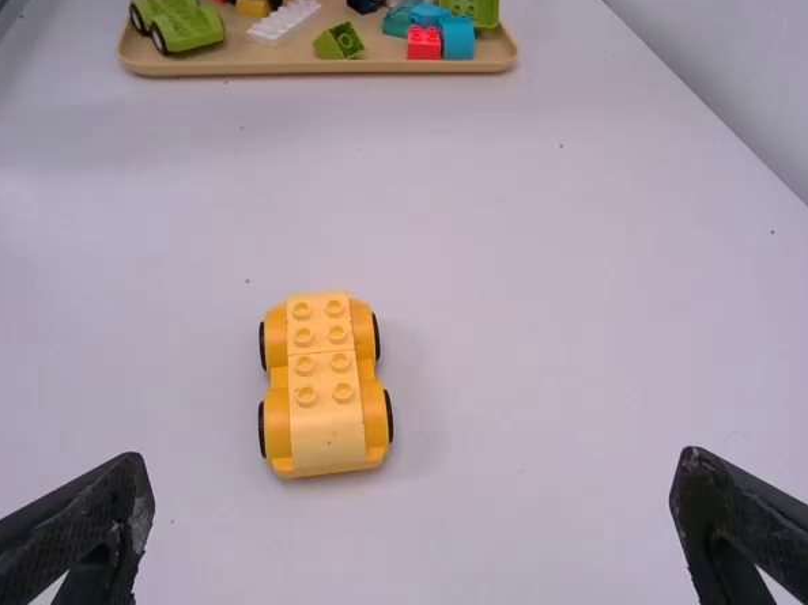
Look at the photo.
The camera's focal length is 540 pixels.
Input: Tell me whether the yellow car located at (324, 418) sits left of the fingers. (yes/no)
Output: yes
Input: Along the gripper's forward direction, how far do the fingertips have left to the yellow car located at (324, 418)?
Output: 11.2 centimeters
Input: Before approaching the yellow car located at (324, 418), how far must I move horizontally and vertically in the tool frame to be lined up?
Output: left 3.8 centimeters, then down 7.9 centimeters
